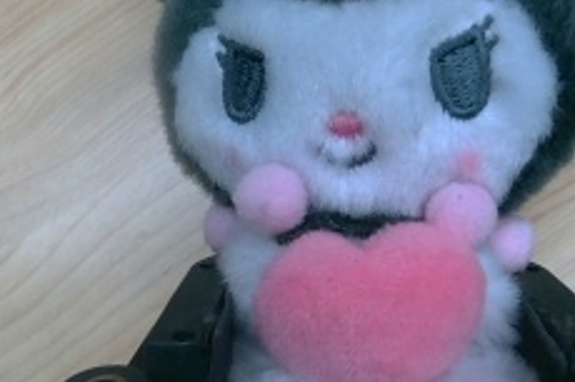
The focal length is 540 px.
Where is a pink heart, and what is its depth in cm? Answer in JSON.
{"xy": [366, 305], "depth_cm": 6.1}
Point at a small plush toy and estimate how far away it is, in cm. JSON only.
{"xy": [376, 86], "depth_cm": 6.3}
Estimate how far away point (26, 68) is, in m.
0.187
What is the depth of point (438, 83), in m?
0.062
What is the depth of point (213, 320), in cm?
7.7
